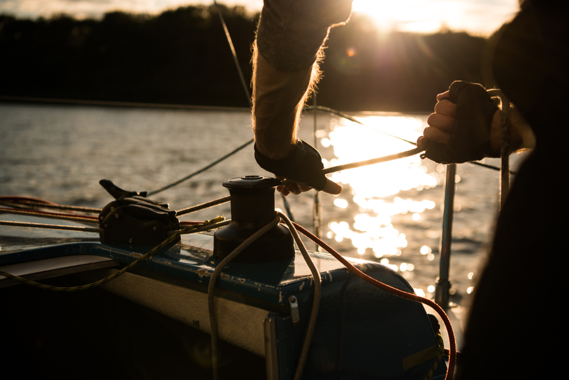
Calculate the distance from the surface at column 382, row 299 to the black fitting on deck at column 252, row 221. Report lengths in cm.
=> Roughly 22.9 cm in a straight line.
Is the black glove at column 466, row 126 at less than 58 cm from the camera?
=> no
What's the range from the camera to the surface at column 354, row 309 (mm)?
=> Estimated at 1017 mm.
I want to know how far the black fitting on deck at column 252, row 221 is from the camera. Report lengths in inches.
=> Estimated at 41.6 in.
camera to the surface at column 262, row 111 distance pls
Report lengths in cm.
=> Its depth is about 95.9 cm.
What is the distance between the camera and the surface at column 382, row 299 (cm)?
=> 104.6 cm.
